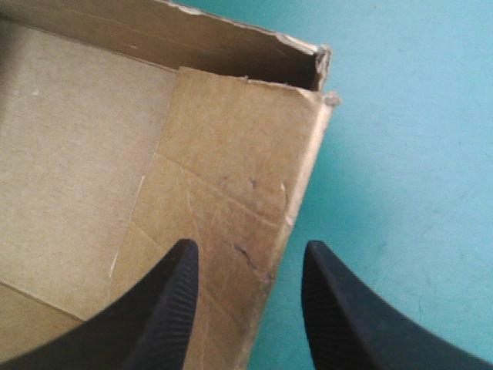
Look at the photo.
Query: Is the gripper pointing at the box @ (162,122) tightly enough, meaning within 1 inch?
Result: no
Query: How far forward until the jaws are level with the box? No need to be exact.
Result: 5 inches
